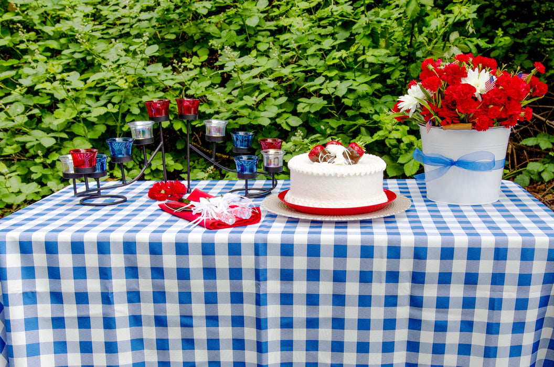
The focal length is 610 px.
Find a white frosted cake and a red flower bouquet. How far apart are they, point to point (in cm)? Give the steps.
White frosted cake: at (336, 181), depth ≈ 134.3 cm
Red flower bouquet: at (470, 95), depth ≈ 136.8 cm
Offset in the image plane ≈ 36.0 cm
Depth offset = 136.8 − 134.3 = 2.5 cm
Total distance = √(offset in the image plane² + depth offset²) = √(36.0² + 2.5²) = 36.1 cm
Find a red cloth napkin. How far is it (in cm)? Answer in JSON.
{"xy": [208, 222], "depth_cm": 134.0}
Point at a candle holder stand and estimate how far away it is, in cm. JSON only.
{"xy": [147, 138], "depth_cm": 160.5}
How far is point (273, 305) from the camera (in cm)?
131.0
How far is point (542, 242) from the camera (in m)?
1.248
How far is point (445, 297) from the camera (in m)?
1.282
